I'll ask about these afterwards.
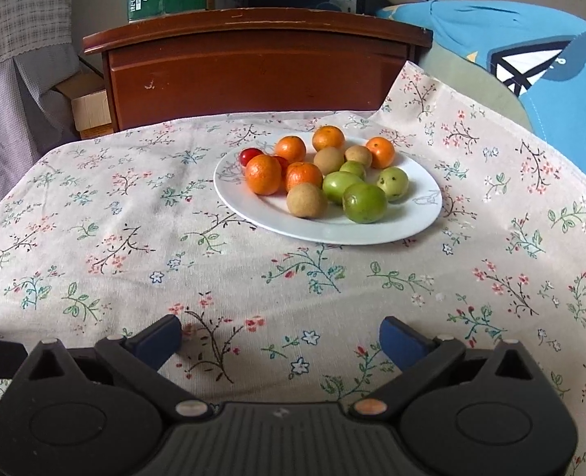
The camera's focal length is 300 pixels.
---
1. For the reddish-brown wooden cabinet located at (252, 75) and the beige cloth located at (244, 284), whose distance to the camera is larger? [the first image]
reddish-brown wooden cabinet
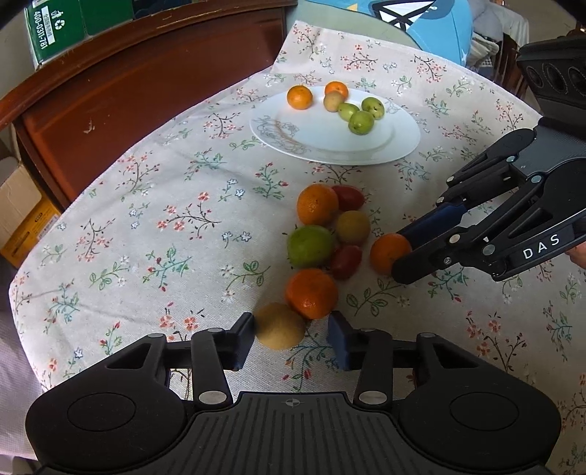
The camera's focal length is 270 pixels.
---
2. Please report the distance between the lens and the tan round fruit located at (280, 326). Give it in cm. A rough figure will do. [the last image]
15
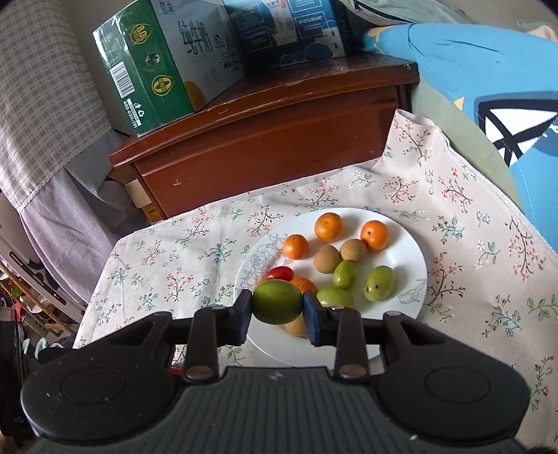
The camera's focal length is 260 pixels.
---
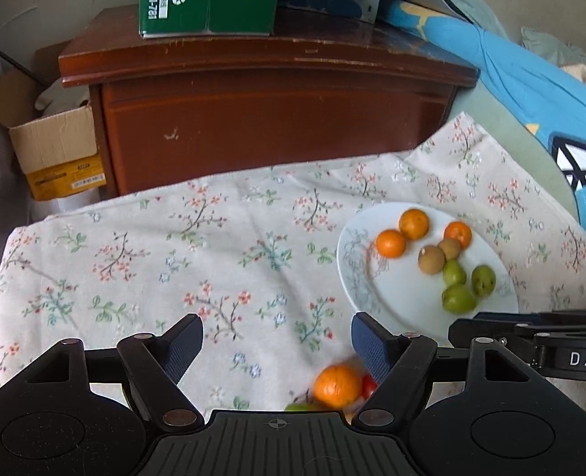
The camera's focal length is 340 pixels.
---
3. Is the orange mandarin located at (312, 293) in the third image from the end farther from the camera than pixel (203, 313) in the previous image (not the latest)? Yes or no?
Yes.
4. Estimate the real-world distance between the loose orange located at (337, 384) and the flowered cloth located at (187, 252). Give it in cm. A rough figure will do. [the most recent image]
17
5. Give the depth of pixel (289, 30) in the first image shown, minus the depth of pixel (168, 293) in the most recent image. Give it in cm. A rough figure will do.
7
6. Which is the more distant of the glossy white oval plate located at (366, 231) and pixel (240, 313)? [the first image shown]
glossy white oval plate located at (366, 231)
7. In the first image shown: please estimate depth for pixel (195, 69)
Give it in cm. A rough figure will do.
35
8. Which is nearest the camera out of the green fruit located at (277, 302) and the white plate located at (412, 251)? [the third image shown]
green fruit
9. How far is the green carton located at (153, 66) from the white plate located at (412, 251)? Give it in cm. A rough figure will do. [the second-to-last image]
39
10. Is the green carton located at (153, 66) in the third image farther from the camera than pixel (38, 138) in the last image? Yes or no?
No.
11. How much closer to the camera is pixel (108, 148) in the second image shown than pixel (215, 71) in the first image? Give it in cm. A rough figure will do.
11
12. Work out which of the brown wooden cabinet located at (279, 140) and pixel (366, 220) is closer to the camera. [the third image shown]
pixel (366, 220)
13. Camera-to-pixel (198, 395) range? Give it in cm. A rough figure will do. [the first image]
12
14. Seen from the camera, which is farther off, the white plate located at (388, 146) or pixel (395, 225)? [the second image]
white plate located at (388, 146)
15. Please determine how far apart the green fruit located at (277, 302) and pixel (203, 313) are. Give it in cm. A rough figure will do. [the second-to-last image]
5
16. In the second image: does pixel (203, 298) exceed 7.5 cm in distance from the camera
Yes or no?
Yes.
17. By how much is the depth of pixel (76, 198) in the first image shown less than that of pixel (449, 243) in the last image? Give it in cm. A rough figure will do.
6
